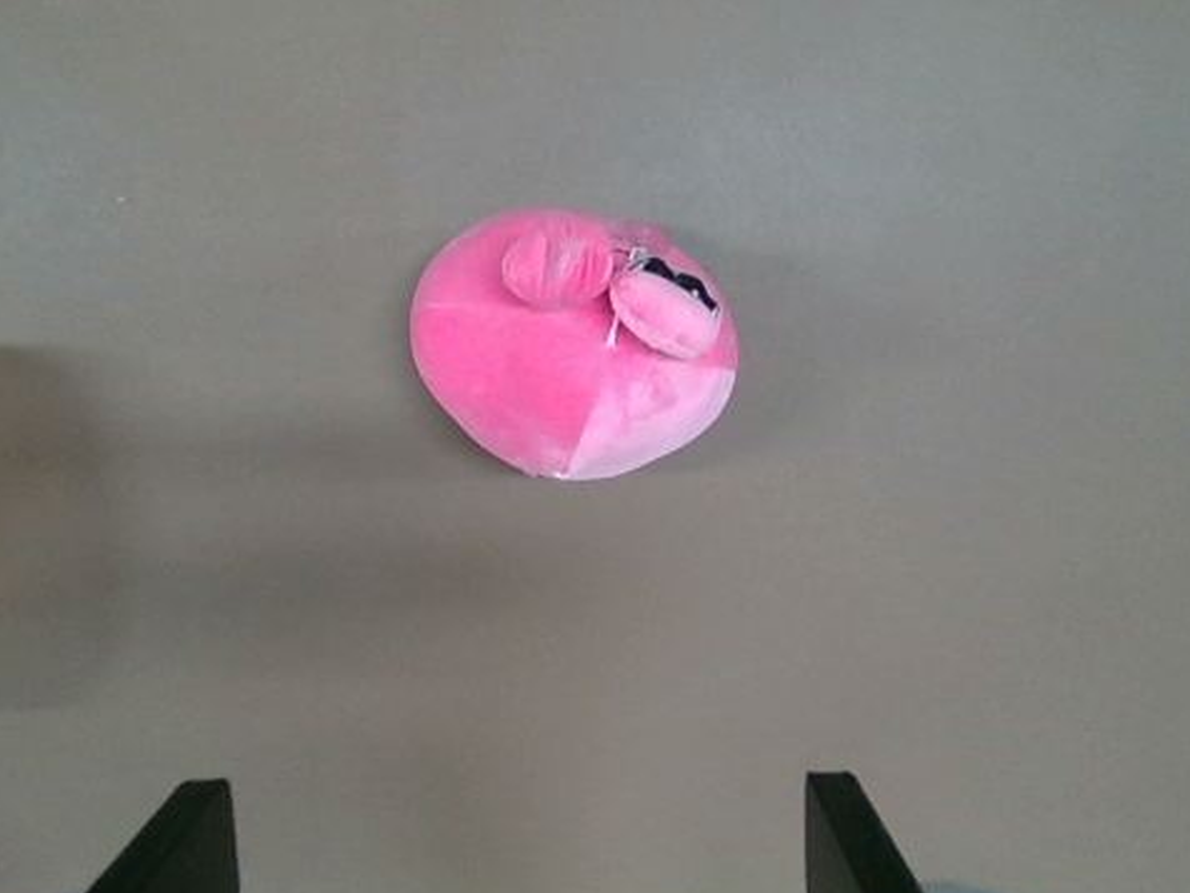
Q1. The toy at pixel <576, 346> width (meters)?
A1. 0.182 m

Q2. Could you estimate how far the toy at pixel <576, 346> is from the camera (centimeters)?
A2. 48.1 cm

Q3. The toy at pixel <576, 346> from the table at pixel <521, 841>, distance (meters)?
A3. 0.399 m

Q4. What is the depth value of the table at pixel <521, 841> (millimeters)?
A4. 694 mm

